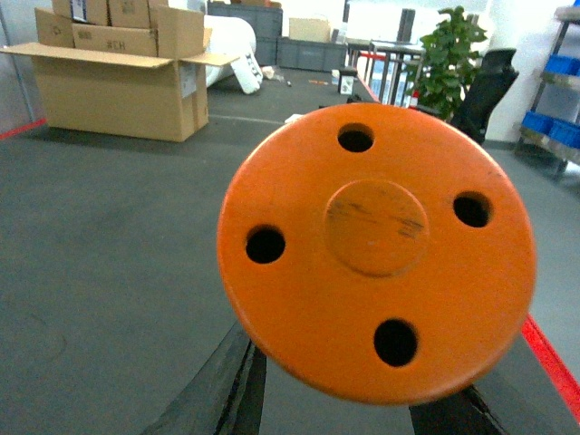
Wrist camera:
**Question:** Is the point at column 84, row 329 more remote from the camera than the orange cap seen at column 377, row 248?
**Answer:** Yes.

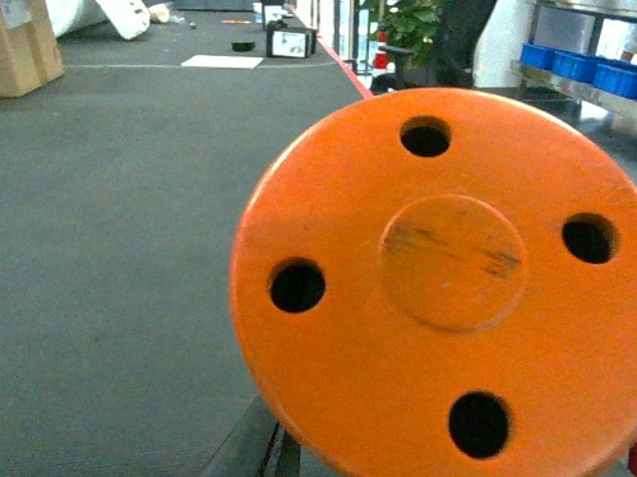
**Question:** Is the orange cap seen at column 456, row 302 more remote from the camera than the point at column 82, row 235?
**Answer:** No.

